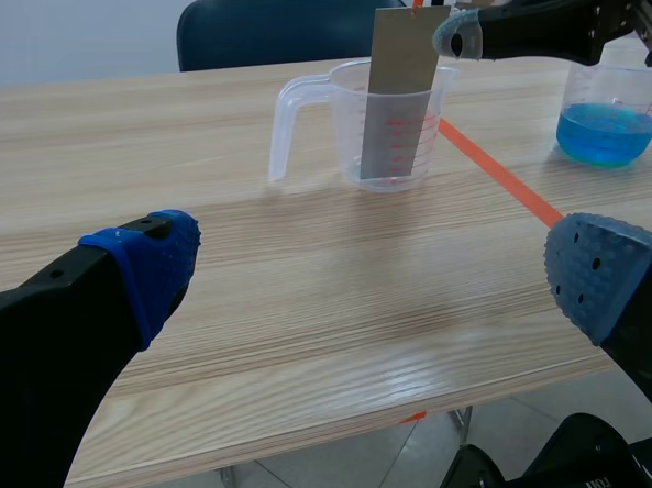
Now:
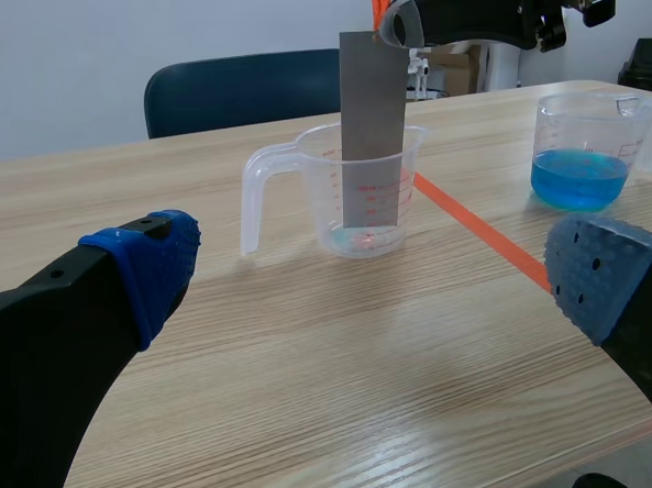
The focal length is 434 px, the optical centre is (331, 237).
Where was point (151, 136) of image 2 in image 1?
[182, 69]
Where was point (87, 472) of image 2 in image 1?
hidden
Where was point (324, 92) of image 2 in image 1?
[359, 37]
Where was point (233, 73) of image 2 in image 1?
[267, 9]
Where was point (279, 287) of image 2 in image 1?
[304, 213]
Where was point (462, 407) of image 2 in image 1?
[464, 323]
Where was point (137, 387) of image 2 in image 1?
hidden
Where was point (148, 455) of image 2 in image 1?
[184, 339]
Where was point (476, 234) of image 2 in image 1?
[496, 179]
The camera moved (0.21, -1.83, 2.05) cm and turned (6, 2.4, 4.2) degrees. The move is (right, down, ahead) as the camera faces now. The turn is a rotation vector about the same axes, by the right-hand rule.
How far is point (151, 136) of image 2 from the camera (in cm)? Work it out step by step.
Same point in image 1: (182, 69)
Lens distortion: small
With the camera's turn undone = (182, 69) rotated by (-6, -2.4, -4.2) degrees = (157, 129)
Parallax in y = 129 - 136 = -7 px, too small to triangulate
Depth ≈ 73.6 cm
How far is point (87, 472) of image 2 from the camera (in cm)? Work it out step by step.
Same point in image 1: hidden, so can't triangulate
Depth ≈ 19.8 cm
